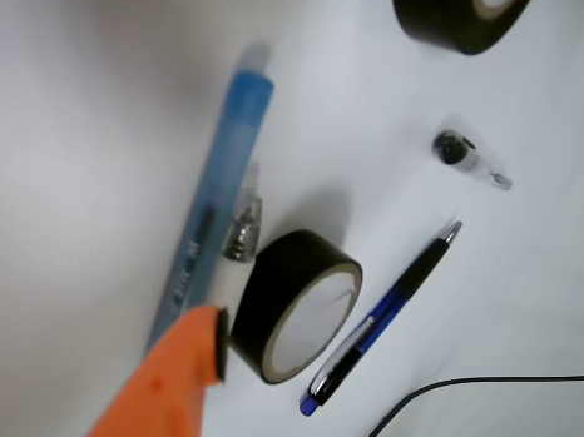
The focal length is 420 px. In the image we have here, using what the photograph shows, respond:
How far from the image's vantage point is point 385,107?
0.431 feet

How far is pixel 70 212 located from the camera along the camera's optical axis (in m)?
0.074

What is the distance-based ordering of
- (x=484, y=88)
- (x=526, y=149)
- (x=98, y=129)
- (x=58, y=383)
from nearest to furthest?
(x=98, y=129), (x=58, y=383), (x=484, y=88), (x=526, y=149)

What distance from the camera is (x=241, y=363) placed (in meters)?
0.151

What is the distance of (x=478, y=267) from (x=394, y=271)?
169 mm

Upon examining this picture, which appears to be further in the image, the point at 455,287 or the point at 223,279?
the point at 455,287

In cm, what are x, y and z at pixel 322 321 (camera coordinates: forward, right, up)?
(13.7, 1.0, -3.3)

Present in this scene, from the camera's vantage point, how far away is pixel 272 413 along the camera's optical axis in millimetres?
195

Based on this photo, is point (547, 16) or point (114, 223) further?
point (547, 16)

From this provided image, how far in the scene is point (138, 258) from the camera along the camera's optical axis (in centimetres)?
9.1

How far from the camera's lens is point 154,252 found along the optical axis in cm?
9.3

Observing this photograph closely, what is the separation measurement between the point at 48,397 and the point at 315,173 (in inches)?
3.36

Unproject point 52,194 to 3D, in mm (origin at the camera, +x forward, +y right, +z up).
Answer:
(70, -40, 4)

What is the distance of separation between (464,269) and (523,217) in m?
0.099

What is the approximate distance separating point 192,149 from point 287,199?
0.039 m

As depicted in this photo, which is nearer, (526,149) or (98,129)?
(98,129)

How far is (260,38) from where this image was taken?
84 mm

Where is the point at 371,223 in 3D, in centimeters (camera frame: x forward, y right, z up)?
(16.8, 3.1, -0.2)

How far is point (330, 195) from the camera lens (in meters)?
0.135

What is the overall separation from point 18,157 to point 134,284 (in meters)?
0.039

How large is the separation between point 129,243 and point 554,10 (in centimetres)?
21.2

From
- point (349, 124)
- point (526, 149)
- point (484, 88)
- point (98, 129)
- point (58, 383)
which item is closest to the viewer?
point (98, 129)

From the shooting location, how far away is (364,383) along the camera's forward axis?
11.10 inches
